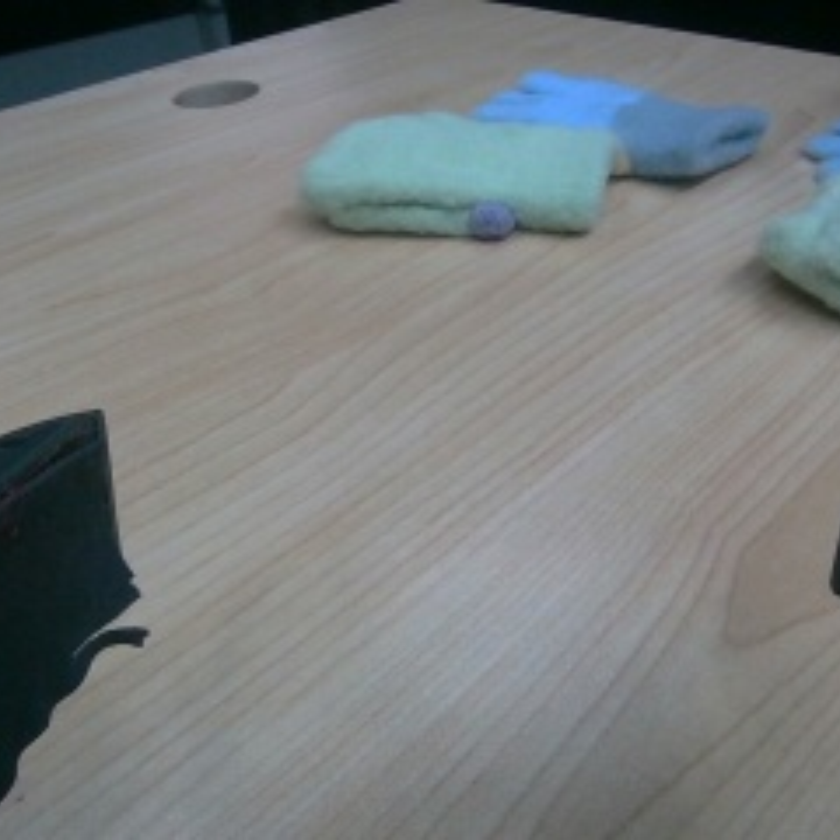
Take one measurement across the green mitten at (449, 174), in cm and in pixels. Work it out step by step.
True size ≈ 10.7 cm
Opposite edges: (306, 167), (604, 182)
Size in the image = sqrt((604 - 306)^2 + (182 - 167)^2) = 298 px
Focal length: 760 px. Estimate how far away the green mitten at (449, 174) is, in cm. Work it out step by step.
Depth = focal length * true size / size in the image = 760 * 10.7 / 298 = 27.3 cm
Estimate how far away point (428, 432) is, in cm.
19.5
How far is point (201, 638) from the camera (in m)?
0.152
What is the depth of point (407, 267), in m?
0.262
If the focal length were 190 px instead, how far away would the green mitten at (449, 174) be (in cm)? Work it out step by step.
Depth = focal length * true size / size in the image = 190 * 10.7 / 298 = 6.8 cm
